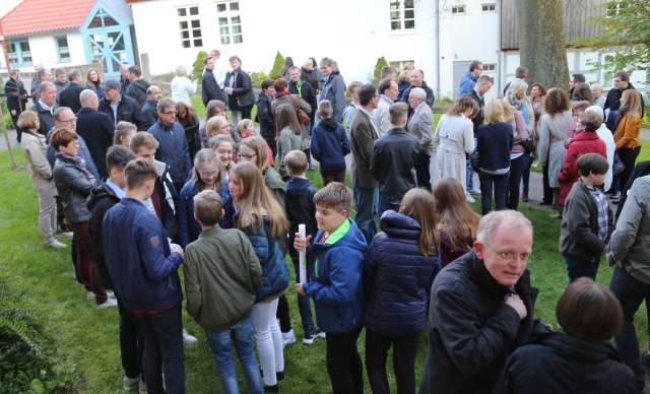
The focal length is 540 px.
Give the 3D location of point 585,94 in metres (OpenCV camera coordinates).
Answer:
(4.16, -1.63, 8.57)

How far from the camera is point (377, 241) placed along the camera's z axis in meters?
3.54

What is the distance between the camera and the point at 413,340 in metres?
3.74

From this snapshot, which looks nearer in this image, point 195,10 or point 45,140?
point 45,140

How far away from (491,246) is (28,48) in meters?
36.7

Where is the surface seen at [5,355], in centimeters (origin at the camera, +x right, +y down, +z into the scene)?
(-258, 128, 433)

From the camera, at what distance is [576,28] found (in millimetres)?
25156

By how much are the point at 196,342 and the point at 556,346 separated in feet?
12.5

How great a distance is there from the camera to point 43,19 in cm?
3147

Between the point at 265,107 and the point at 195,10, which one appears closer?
the point at 265,107

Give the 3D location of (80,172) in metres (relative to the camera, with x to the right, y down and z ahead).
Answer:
(-2.50, -0.25, 5.50)

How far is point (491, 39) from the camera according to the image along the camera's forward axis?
25.5 meters

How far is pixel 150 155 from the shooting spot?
4.87 meters

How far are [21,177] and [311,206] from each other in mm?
9038

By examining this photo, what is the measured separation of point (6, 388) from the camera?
416cm

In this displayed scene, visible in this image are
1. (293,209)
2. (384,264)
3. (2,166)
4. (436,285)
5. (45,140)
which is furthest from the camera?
(2,166)

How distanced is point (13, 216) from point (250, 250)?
7.11 metres

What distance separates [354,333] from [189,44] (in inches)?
1019

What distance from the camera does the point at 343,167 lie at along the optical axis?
7.74 metres

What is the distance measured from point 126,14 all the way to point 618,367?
3214 centimetres

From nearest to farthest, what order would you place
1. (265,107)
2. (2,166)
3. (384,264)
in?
1. (384,264)
2. (265,107)
3. (2,166)

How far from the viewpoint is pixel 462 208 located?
405 centimetres

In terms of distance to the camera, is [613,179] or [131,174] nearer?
[131,174]
